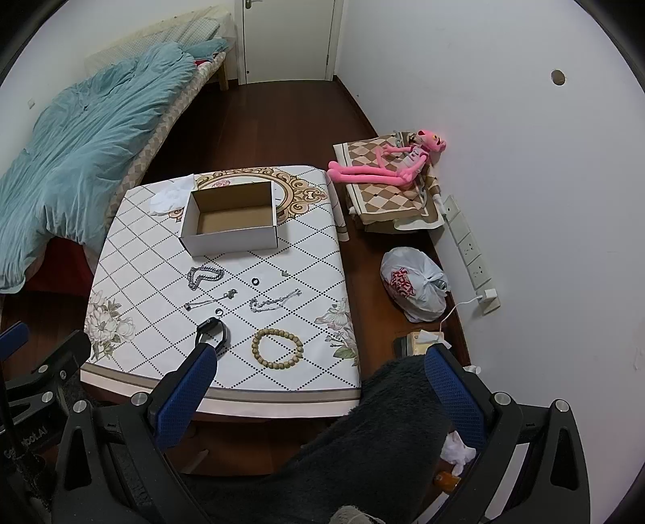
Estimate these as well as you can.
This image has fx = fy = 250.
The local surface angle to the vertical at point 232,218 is 89 degrees.
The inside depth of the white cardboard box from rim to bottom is 6.7 centimetres.
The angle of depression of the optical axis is 60 degrees.
